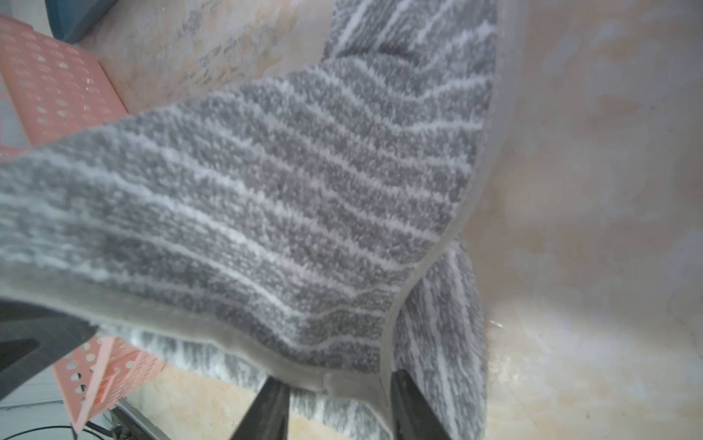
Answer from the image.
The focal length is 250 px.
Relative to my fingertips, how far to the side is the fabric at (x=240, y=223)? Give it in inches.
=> left 1.2 inches
